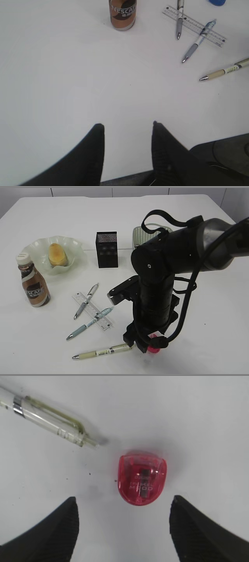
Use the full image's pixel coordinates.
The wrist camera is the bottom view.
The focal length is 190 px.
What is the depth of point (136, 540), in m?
0.19
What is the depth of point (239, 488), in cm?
17.0
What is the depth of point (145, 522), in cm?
18.2
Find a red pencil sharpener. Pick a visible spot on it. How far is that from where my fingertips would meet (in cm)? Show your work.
Where the fingertips would meet: pixel (123, 501), depth ~ 12.1 cm
Red pencil sharpener: pixel (142, 477), depth ~ 14.4 cm
Forward = object depth - fingertip depth = 14.4 - 12.1 = 2.3 cm
Right of the fingertips ~ 1.4 cm
Down from the fingertips ~ -1.4 cm
Total distance = sqrt(forward**2 + right**2 + down**2) = sqrt(2.3**2 + 1.4**2 + (-1.4)**2) = 3.0 cm
